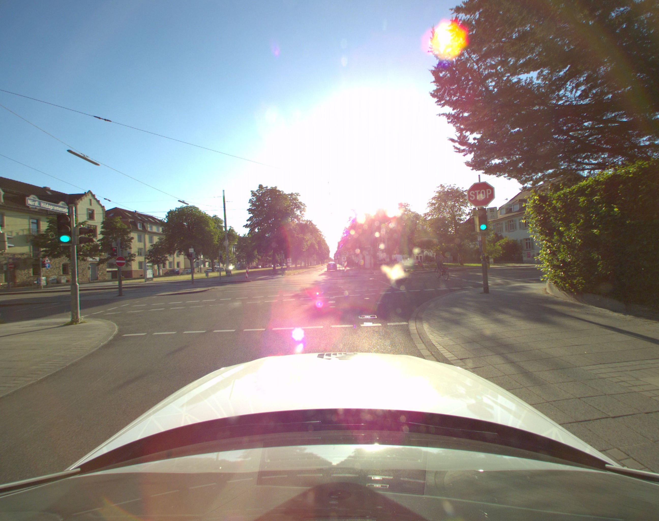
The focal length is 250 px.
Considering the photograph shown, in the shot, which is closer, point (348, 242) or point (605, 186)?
point (605, 186)

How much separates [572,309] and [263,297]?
10.2m

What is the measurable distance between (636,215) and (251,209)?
37324mm

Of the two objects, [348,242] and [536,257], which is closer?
[536,257]

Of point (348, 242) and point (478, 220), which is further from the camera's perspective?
point (348, 242)

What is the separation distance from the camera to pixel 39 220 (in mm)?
39833

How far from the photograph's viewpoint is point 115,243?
557 inches

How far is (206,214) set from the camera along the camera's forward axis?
59770mm

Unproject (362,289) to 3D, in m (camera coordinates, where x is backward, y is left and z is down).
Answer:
(-12.24, -1.41, 1.51)

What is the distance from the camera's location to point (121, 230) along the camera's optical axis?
39.0 metres

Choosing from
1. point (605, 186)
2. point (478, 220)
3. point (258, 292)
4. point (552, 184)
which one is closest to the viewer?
point (605, 186)

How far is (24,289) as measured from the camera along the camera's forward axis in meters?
32.0

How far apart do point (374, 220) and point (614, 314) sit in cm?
2930

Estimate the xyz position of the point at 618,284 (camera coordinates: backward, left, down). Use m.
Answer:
(-5.23, -6.02, 0.52)

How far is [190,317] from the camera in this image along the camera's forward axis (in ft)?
24.2

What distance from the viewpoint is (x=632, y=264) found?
4.82m

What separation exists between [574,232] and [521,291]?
3.51m

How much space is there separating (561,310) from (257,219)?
34.7m

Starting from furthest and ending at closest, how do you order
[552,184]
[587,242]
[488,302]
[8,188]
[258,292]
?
1. [8,188]
2. [258,292]
3. [552,184]
4. [488,302]
5. [587,242]

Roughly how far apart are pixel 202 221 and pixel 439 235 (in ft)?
167

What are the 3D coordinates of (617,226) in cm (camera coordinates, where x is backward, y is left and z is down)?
(-486, -559, -63)

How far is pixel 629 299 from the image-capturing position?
203 inches

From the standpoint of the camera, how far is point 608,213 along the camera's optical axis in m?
4.87
